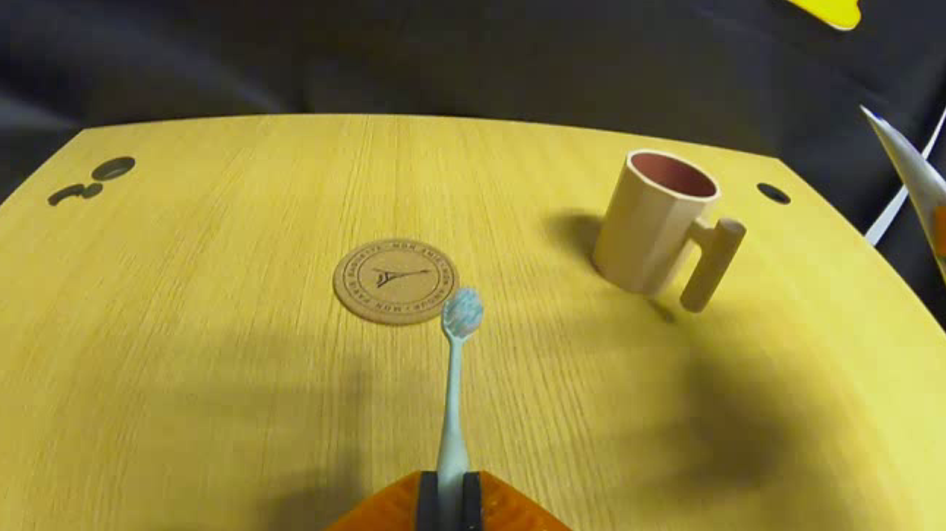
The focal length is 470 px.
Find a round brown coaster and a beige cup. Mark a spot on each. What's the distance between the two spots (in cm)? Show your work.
Round brown coaster: pixel (393, 277), depth ≈ 32.5 cm
Beige cup: pixel (640, 215), depth ≈ 30.0 cm
Gap across the image ≈ 17.6 cm
Depth gap = 32.5 - 30.0 = 2.5 cm
Total distance = sqrt(gap across the image^2 + depth gap^2) = sqrt(17.6^2 + 2.5^2) = 17.8 cm
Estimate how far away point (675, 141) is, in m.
0.576
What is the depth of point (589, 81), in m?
0.512
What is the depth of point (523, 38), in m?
0.467
